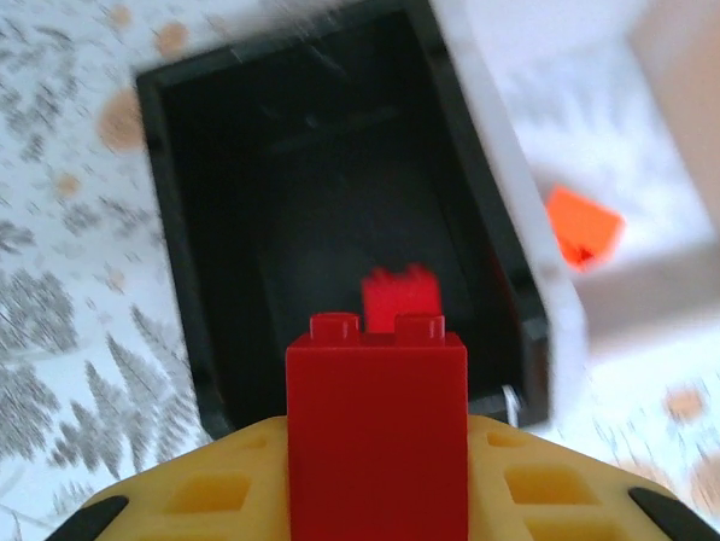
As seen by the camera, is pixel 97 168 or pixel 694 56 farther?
pixel 97 168

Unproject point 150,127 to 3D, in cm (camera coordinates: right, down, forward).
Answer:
(-8.1, -5.5, 18.1)

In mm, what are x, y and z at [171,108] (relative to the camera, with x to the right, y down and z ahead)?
(-77, -66, 192)

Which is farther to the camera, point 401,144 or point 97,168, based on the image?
point 97,168

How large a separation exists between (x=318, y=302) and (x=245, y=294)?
41mm

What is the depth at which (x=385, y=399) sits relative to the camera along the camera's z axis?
7.8 cm

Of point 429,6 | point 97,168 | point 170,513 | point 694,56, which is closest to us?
point 170,513

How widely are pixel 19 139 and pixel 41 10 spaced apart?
0.284 ft

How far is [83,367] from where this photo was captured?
9.86 inches

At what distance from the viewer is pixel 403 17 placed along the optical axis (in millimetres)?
184

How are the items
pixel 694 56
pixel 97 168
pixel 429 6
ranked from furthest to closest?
pixel 97 168 > pixel 694 56 > pixel 429 6

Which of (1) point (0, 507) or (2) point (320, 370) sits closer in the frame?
(2) point (320, 370)

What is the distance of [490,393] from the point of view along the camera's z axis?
0.18 meters

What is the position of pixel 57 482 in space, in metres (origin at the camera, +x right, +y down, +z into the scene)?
(-0.155, 0.109, 0.242)

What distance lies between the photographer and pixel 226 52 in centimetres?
18.3

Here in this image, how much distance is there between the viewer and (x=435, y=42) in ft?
0.57

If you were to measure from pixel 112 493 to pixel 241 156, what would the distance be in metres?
0.20

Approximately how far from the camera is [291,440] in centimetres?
7.8

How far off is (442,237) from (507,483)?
0.576 feet

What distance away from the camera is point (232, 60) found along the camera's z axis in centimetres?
18.5

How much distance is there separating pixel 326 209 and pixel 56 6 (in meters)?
0.23

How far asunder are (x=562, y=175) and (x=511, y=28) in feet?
0.24

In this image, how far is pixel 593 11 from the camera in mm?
221
